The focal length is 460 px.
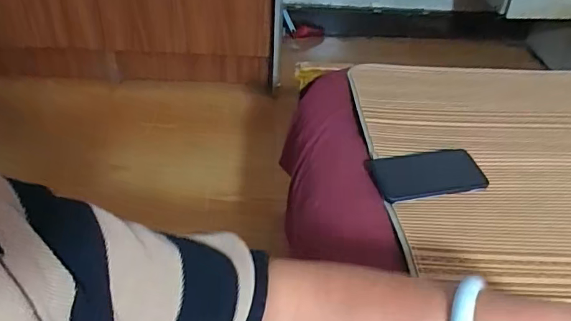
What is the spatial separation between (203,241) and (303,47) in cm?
181.6

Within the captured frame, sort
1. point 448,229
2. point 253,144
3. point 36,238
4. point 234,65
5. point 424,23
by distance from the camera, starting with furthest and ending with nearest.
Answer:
1. point 424,23
2. point 234,65
3. point 253,144
4. point 448,229
5. point 36,238

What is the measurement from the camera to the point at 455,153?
0.69 meters

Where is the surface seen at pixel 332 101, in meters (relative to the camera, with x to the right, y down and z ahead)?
(0.086, -0.108, 0.851)

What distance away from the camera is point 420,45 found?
6.923ft

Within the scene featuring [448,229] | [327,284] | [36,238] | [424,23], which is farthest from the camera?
[424,23]

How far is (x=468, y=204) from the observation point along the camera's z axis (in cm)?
63.1

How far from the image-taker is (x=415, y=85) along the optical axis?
868mm

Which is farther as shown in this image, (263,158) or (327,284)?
(263,158)

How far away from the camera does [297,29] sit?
7.425 ft

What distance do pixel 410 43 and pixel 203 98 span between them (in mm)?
1008

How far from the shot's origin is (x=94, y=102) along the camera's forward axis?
5.457 ft

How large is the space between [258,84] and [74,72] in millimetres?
752

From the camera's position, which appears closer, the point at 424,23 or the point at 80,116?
the point at 80,116

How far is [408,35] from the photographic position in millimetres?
2086

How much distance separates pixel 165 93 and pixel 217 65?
0.24m

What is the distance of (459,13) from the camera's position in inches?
75.44

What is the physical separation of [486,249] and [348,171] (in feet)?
0.71

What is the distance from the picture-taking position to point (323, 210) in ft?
2.21

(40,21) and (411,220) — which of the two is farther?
(40,21)

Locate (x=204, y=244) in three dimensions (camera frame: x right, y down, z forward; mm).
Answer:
(-62, 65, 357)

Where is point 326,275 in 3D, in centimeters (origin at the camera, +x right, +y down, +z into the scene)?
(3.0, 8.4, 34.1)

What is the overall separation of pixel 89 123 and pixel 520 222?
139.8 centimetres
